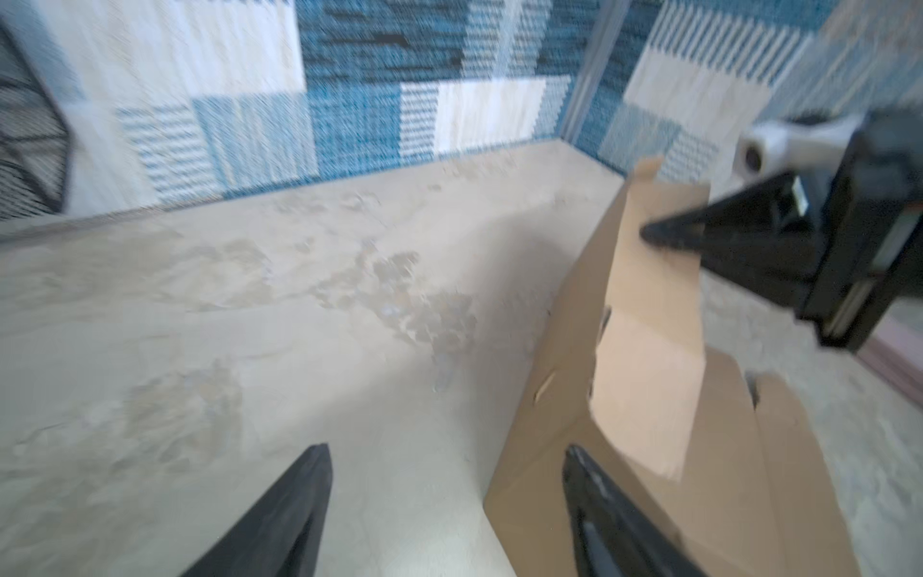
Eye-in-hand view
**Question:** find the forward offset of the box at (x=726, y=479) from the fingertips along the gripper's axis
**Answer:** About 10.1 centimeters.

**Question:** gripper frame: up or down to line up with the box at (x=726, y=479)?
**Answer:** Down.

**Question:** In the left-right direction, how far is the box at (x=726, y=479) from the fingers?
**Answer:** Right by 23.1 centimeters.

